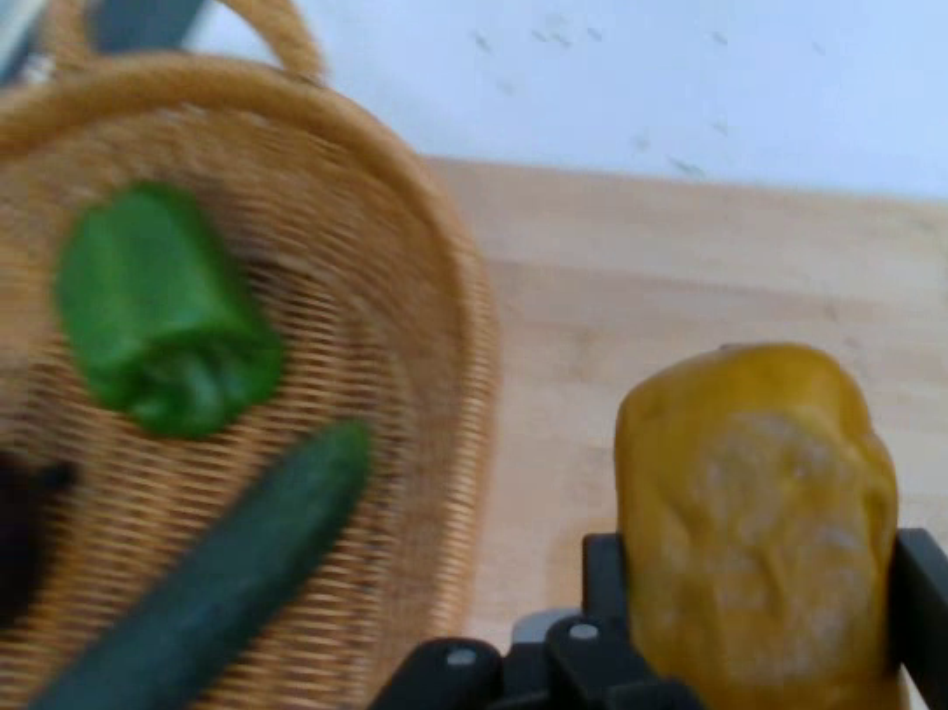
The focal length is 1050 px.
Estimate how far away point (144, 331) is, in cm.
36.1
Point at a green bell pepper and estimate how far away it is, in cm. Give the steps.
Location: (158, 319)
Edge pixels: (93, 208), (222, 428)
Size in pixels = sqrt((222 - 93)**2 + (428 - 208)**2) = 255 px
Physical size ~ 9.0 cm
Distance = focal length * physical size / size in pixels = 1050 * 9.0 / 255 = 37.1 cm
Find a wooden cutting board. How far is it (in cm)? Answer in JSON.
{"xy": [787, 266], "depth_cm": 40.6}
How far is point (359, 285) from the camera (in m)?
0.42
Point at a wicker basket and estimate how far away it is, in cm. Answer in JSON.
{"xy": [420, 301], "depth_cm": 40.4}
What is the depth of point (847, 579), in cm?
16.4
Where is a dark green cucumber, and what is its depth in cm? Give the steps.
Location: (177, 616)
Edge pixels: (149, 591), (223, 668)
Size in pixels = sqrt((223 - 149)**2 + (668 - 591)**2) = 107 px
Physical size ~ 3.5 cm
Distance = focal length * physical size / size in pixels = 1050 * 3.5 / 107 = 34.3 cm
